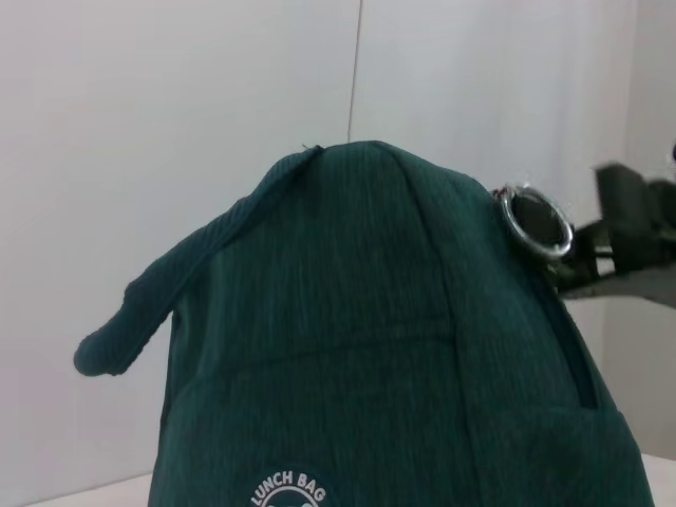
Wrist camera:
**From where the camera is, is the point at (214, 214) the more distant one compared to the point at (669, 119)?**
no

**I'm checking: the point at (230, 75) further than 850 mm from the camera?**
no

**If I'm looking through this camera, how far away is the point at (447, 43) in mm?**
821 mm

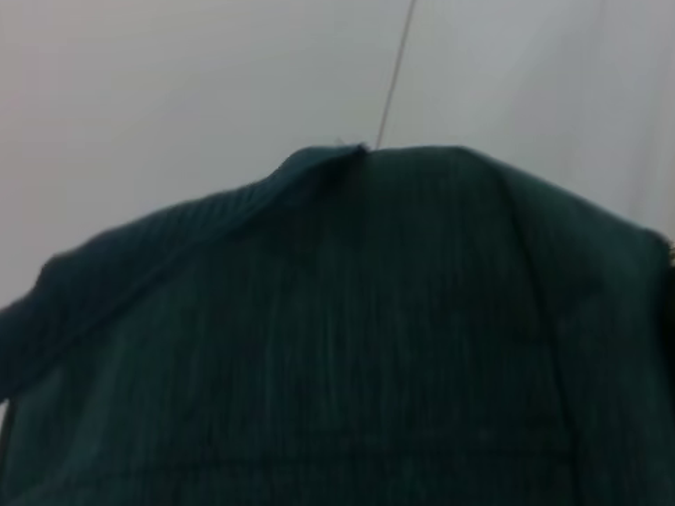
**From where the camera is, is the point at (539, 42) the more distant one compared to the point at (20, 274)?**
yes

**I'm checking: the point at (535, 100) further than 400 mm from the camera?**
yes

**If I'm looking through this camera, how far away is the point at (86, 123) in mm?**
499 mm

